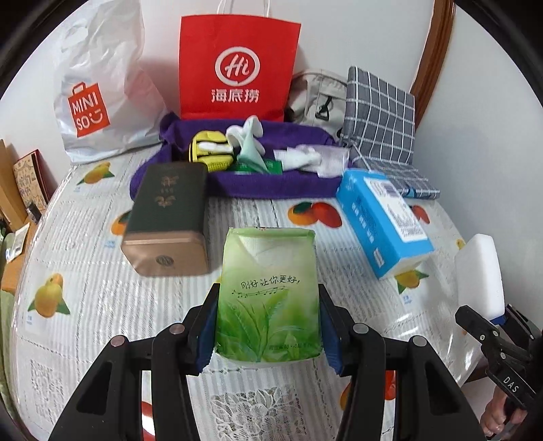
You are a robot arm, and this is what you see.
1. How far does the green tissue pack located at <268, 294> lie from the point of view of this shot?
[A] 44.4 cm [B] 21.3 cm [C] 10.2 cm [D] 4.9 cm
[C] 10.2 cm
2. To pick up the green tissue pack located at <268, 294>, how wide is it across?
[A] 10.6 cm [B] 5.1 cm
[B] 5.1 cm
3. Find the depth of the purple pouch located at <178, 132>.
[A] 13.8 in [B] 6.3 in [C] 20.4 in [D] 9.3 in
[A] 13.8 in
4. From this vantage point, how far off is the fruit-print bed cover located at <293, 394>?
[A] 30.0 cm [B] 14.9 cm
[B] 14.9 cm
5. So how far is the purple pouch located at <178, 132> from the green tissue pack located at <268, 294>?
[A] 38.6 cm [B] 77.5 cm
[A] 38.6 cm
